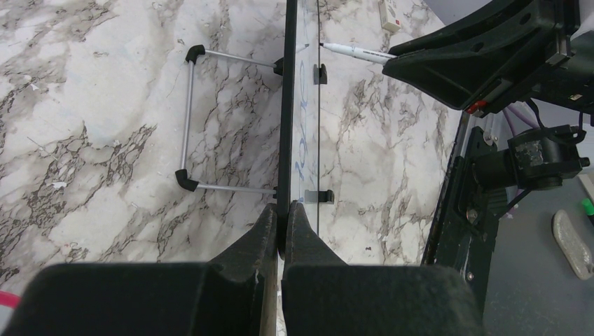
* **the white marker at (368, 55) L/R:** Right.
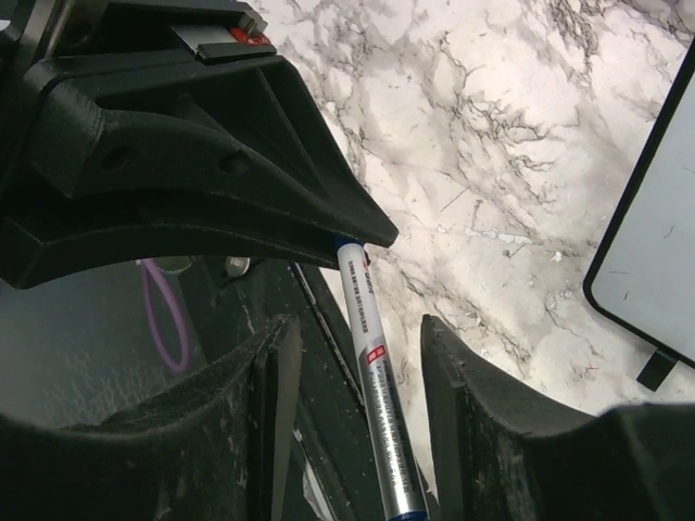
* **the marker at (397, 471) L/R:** Right.
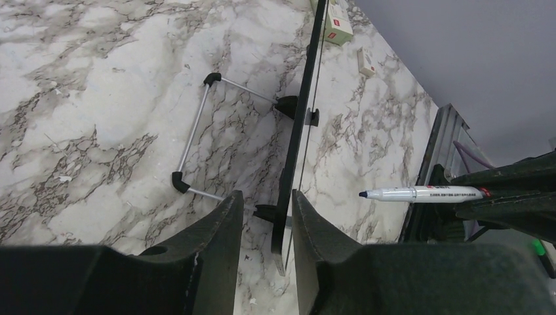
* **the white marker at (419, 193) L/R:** Right.
